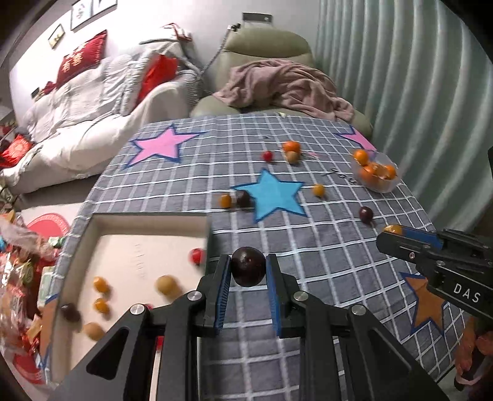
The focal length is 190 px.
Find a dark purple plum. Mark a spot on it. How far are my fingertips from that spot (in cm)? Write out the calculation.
Where the fingertips would meet: at (248, 260), depth ≈ 13.1 cm
Dark purple plum: at (248, 266), depth ≈ 11.6 cm
Forward = object depth - fingertip depth = 11.6 - 13.1 = -1.5 cm
Right of the fingertips ≈ 0.0 cm
Down from the fingertips ≈ 0.0 cm
Straight-line distance = √(forward² + right² + down²) = √((-1.5)² + 0.0² + 0.0²) = 1.5 cm
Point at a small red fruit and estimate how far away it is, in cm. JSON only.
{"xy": [267, 155], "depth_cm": 38.0}
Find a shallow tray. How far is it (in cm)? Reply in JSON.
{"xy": [148, 228], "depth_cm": 25.5}
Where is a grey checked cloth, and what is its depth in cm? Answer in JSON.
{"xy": [308, 246], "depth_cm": 25.3}
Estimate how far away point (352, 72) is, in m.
0.883
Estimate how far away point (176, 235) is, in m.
0.256
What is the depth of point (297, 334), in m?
0.066
